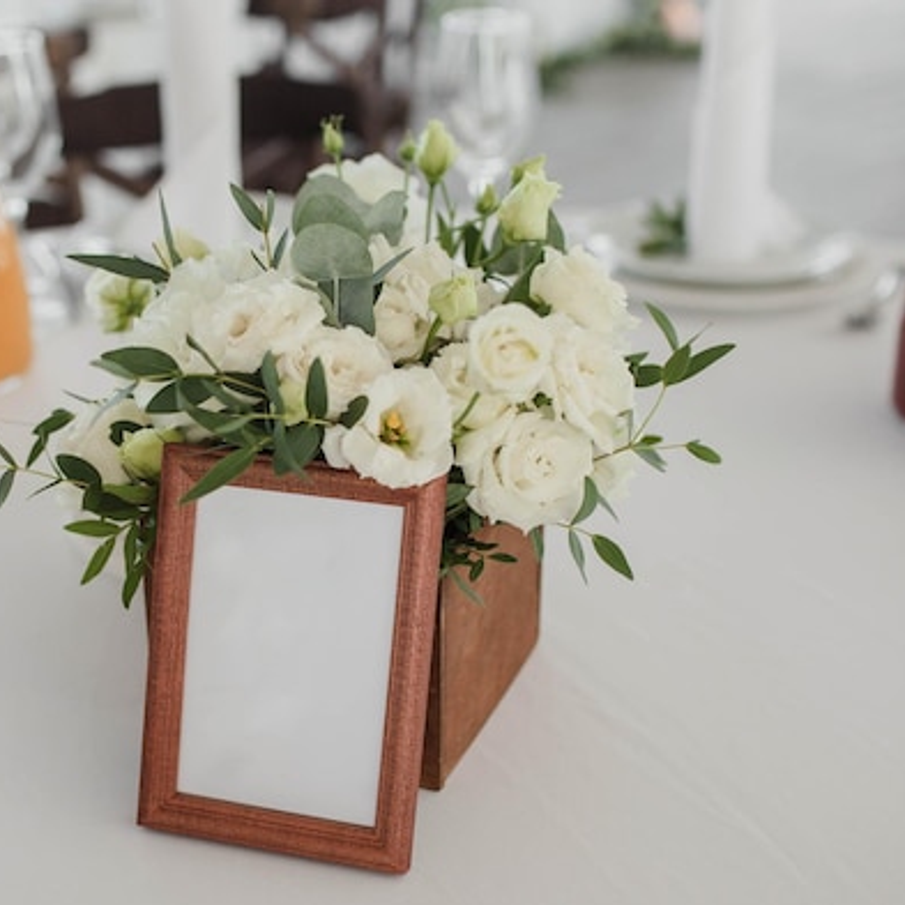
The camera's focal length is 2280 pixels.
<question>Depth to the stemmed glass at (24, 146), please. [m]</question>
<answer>Close to 1.765 m.</answer>
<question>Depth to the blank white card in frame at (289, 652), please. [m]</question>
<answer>Close to 1.088 m.</answer>
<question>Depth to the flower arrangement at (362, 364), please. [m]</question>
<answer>Close to 1.052 m.</answer>
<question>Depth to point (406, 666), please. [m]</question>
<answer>Close to 1.069 m.</answer>
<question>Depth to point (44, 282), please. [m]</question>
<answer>Close to 1.812 m.</answer>
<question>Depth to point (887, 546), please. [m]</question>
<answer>Close to 1.334 m.</answer>
